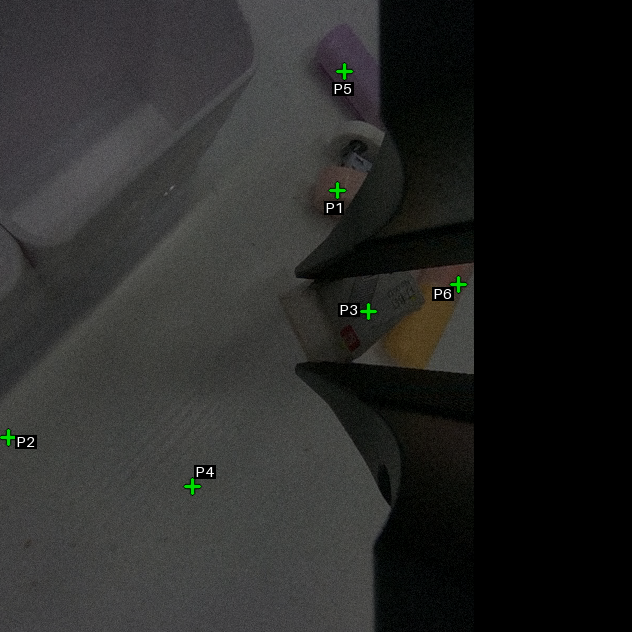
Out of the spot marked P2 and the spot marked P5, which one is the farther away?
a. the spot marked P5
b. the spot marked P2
a.

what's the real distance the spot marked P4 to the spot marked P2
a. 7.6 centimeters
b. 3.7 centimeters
a.

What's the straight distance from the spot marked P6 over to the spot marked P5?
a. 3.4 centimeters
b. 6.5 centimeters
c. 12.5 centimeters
c.

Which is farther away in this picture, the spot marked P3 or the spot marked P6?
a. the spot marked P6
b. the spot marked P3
a.

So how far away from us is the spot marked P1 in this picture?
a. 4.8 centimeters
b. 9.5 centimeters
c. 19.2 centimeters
c.

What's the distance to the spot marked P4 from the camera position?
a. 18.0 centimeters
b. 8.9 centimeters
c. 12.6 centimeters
a.

